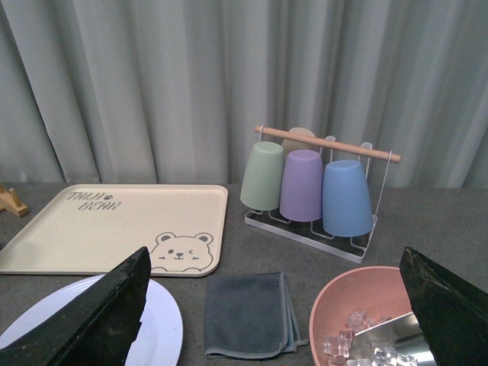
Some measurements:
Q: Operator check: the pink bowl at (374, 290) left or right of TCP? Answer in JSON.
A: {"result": "right"}
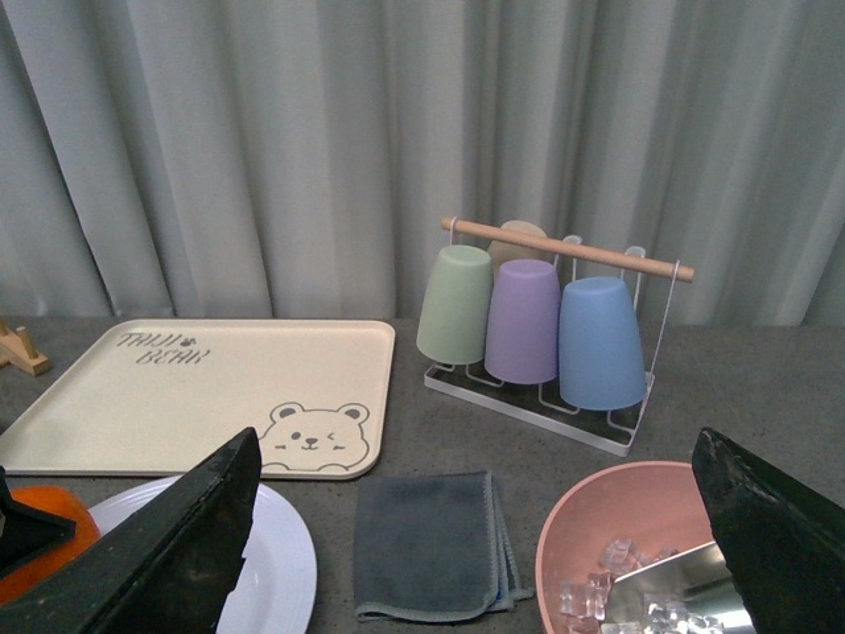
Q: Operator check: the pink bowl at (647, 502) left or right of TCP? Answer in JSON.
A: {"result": "right"}
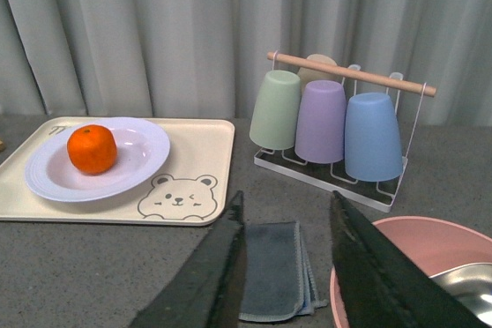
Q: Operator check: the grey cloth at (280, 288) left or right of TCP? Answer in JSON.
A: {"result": "right"}
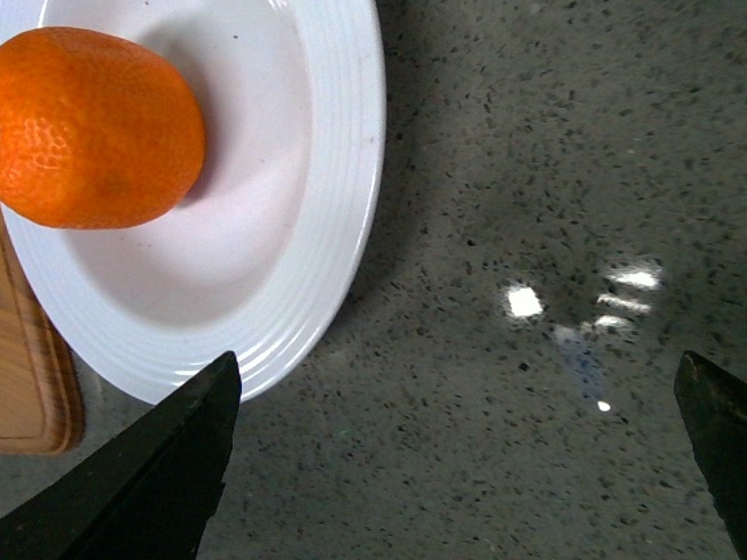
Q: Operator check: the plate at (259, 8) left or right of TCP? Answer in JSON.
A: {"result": "left"}
